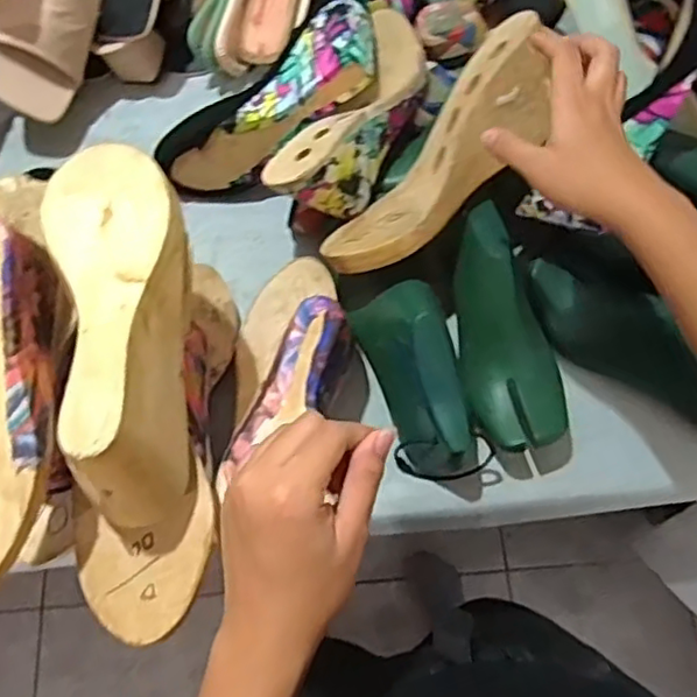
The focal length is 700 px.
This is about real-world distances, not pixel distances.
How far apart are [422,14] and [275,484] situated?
0.497 m

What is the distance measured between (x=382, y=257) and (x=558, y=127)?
0.553ft

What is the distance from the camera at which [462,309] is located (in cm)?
58.7

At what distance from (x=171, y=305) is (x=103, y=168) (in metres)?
0.103

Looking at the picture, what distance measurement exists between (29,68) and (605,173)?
515mm

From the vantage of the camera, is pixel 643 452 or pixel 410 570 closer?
pixel 643 452

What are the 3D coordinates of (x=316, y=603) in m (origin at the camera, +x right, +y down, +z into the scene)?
(-0.015, 0.113, 0.330)

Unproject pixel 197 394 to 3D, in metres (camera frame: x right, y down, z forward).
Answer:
(-0.112, 0.031, 0.525)

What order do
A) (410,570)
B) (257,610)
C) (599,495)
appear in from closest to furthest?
(257,610)
(599,495)
(410,570)

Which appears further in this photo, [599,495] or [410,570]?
[410,570]

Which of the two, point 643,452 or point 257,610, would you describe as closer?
point 257,610

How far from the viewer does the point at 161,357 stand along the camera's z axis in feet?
1.337

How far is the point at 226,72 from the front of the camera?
67.3cm

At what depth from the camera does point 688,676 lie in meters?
1.245

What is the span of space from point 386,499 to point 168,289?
0.270 metres

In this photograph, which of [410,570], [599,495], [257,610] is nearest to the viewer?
[257,610]

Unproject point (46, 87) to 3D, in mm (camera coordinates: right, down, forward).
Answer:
(-283, -246, 638)

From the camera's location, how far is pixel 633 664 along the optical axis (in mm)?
1278

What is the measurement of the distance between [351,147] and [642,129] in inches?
8.90

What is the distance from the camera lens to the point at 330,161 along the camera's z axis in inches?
21.18

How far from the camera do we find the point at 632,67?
2.135 feet

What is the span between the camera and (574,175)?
0.420 meters

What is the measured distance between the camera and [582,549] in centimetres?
128.7
